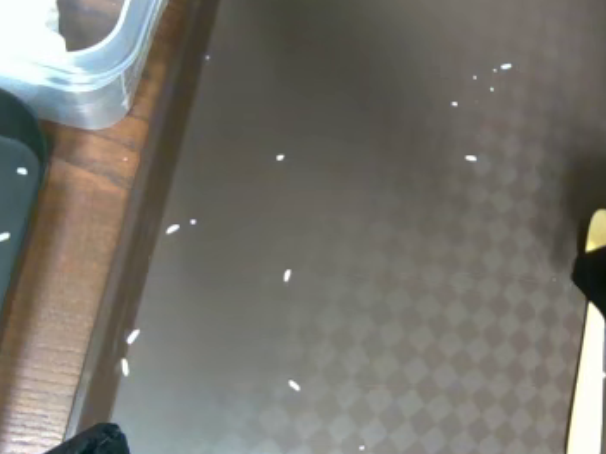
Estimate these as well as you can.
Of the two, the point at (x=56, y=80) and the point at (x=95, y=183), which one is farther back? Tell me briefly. Looks like the point at (x=95, y=183).
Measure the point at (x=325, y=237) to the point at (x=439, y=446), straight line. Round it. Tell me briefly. It's about 13 cm.
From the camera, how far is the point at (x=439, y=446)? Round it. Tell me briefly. The depth is 29 cm.
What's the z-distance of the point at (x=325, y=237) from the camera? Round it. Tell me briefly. The camera is 30 cm from the point at (x=325, y=237).
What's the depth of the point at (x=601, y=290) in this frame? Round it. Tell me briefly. About 27 cm from the camera.
